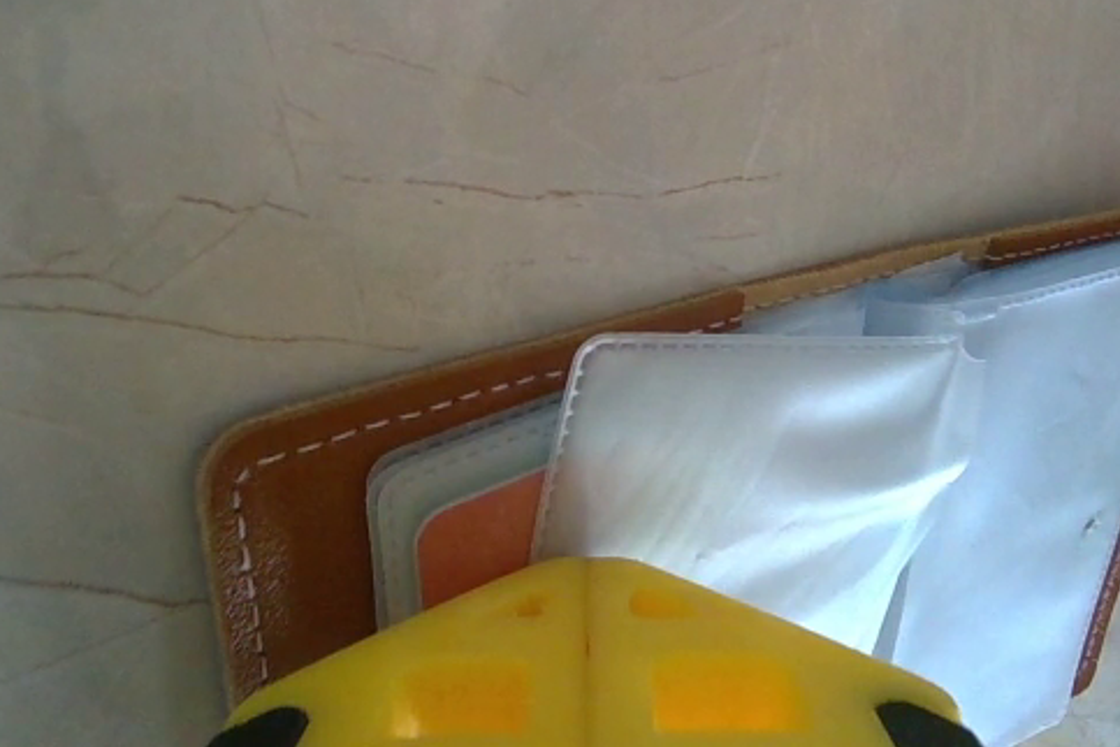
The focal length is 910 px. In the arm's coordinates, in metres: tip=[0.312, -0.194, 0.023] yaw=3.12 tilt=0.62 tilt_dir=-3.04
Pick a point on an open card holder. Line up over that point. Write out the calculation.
Open card holder: at (314, 504)
Spot straight below the gripper: (535, 558)
Offset right in the picture ≈ -0.024 m
Offset up in the picture ≈ 0.020 m
Picture right, in the arm's axes = (cos(yaw), sin(yaw)) = (cos(3.12), sin(3.12)) = (-1.000, 0.022)
Picture up, in the arm's axes = (-sin(yaw), cos(yaw)) = (-0.022, -1.000)
Move = offset right * picture right + offset up * picture up = -0.024 * (-1.000, 0.022) + 0.020 * (-0.022, -1.000) = (0.024, -0.021) m
New position = tip + move = (0.312, -0.194) + (0.024, -0.021) = (0.336, -0.215) m
Distance to move = sqrt(0.024^2 + (-0.021)^2) = 0.032 m
Lined up before the move (within 0.02 m)? 0.032 >= 0.02, so no
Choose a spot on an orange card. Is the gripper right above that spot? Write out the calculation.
Orange card: at (481, 544)
Spot straight below the gripper: (535, 558)
Offset right in the picture ≈ -0.011 m
Offset up in the picture ≈ 0.012 m
Picture right, in the arm's axes = (cos(yaw), sin(yaw)) = (cos(3.12), sin(3.12)) = (-1.000, 0.022)
Picture up, in the arm's axes = (-sin(yaw), cos(yaw)) = (-0.022, -1.000)
Move = offset right * picture right + offset up * picture up = -0.011 * (-1.000, 0.022) + 0.012 * (-0.022, -1.000) = (0.011, -0.012) m
New position = tip + move = (0.312, -0.194) + (0.011, -0.012) = (0.323, -0.206) m
Distance to move = sqrt(0.011^2 + (-0.012)^2) = 0.016 m
Lined up (within 0.02 m)? 0.016 < 0.02, so yes
